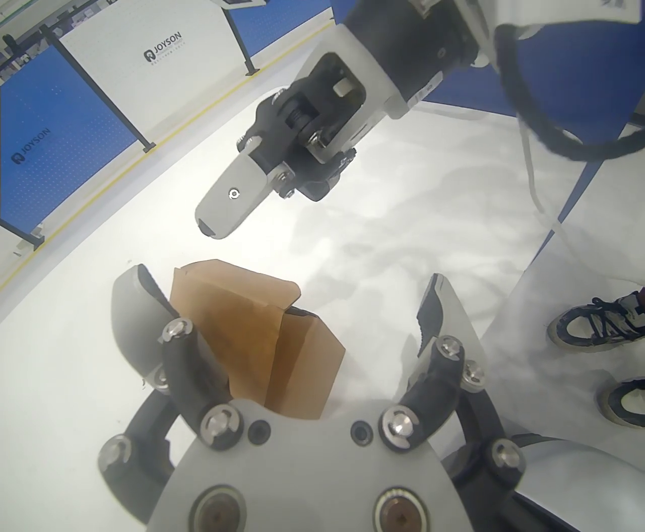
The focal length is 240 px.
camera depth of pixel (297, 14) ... 104.1 in.
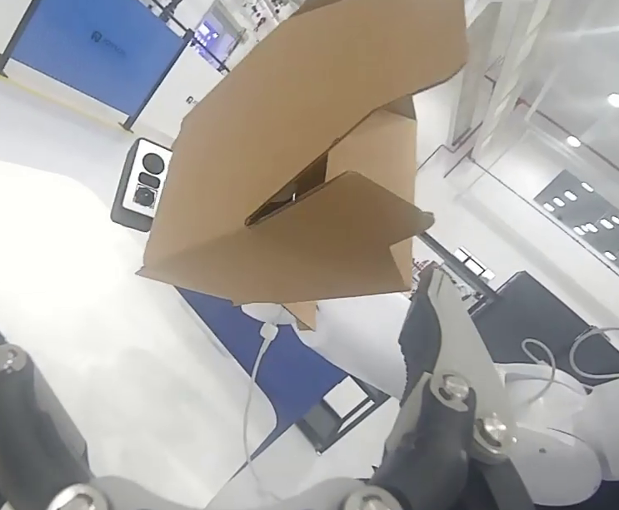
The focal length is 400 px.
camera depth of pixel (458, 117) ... 300.3 in.
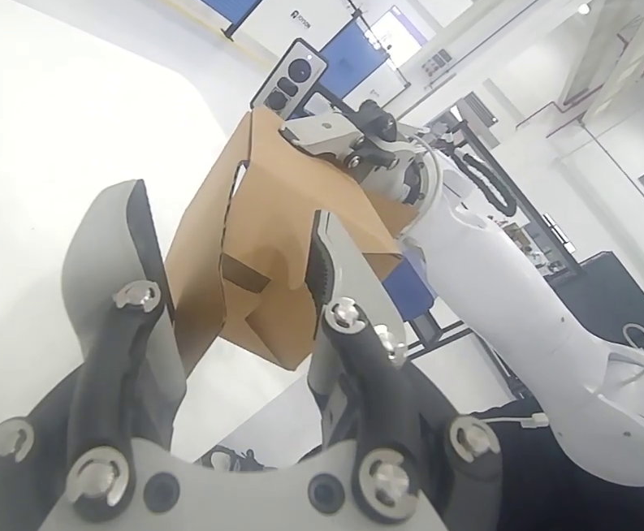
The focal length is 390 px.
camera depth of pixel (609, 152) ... 270.3 in.
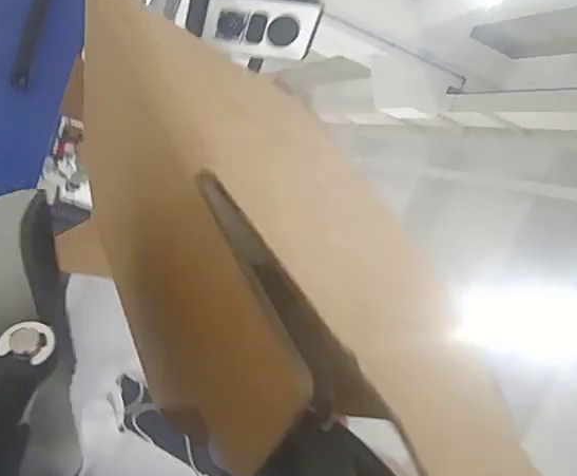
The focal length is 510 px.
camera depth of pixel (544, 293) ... 235.8 in.
